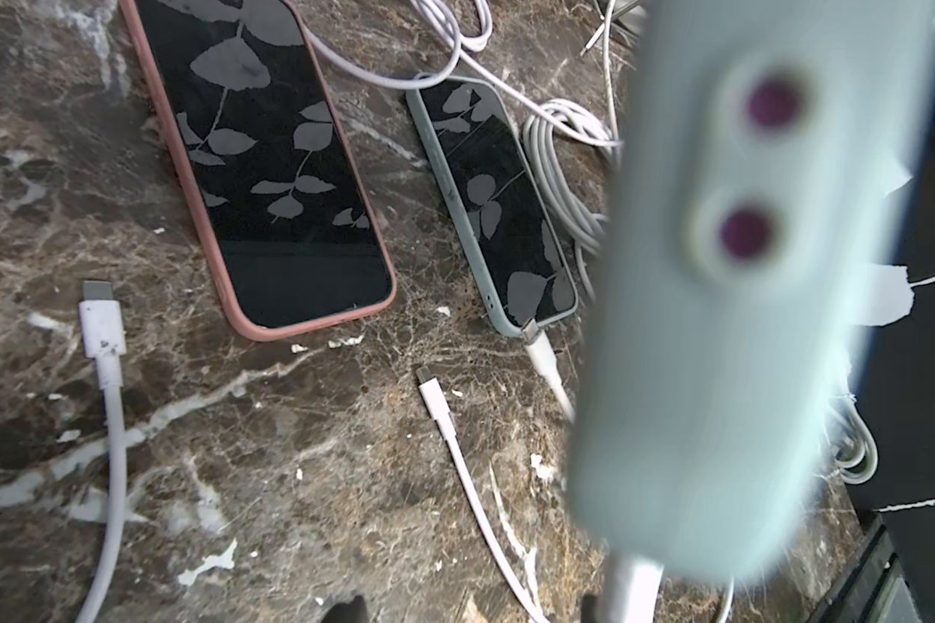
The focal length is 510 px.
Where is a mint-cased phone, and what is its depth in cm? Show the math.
Position in the image: (458, 110)
Endpoints: (446, 79), (542, 325)
Size in pixels = sqrt((542 - 446)^2 + (325 - 79)^2) = 264 px
True size: about 14.7 cm
Depth = focal length * true size / size in pixels = 510 * 14.7 / 264 = 28.4 cm
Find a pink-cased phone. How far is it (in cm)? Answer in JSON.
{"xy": [262, 333], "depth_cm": 18.8}
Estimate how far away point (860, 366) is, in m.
0.589
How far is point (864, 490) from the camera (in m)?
0.593
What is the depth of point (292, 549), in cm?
17.9
